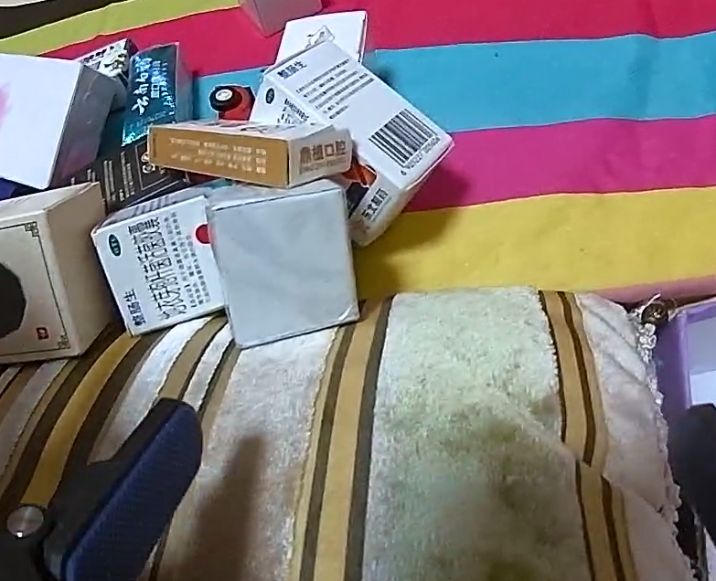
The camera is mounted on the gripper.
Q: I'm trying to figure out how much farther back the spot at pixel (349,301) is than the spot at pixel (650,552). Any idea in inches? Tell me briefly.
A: It's 2.2 inches farther away.
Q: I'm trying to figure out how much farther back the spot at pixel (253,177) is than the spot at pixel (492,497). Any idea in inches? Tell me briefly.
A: It's 1.9 inches farther away.
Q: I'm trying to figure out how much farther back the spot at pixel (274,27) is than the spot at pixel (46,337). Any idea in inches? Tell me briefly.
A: It's 5.2 inches farther away.
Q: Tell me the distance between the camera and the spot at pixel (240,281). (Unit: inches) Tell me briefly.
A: Estimated at 6.5 inches.
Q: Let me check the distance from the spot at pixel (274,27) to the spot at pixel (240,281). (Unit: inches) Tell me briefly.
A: 8.1 inches or so.
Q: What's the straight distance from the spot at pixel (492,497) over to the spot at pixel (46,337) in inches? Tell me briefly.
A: ~5.8 inches
